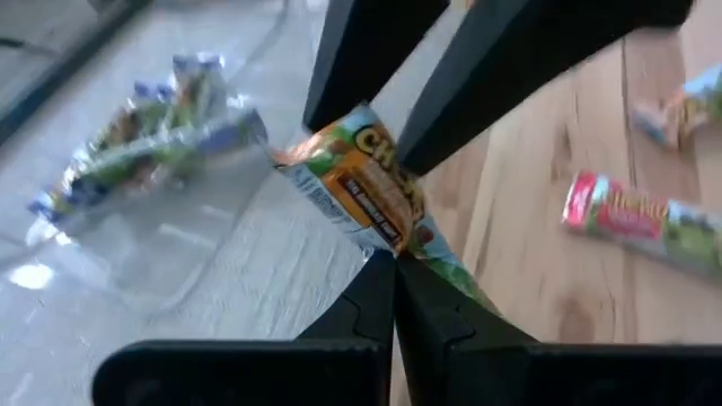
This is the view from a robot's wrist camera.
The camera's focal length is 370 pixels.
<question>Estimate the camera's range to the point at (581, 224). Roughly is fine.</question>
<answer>223 mm</answer>
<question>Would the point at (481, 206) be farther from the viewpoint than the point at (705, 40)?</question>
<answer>No</answer>
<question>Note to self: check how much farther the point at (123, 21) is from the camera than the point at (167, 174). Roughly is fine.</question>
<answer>150 mm</answer>
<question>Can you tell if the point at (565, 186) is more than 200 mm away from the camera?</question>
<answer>Yes</answer>
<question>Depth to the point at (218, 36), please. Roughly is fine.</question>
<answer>381 mm</answer>
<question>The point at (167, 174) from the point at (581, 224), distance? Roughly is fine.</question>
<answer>278 mm</answer>
